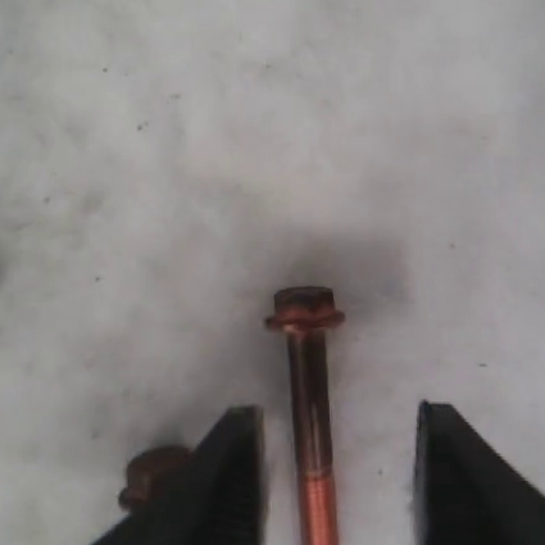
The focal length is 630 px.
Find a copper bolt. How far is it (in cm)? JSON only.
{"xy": [305, 310], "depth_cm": 15.8}
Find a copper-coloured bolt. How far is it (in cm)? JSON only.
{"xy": [151, 468], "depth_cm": 15.1}
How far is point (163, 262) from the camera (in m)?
0.163
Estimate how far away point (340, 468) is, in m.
0.174
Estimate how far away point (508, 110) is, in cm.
18.8
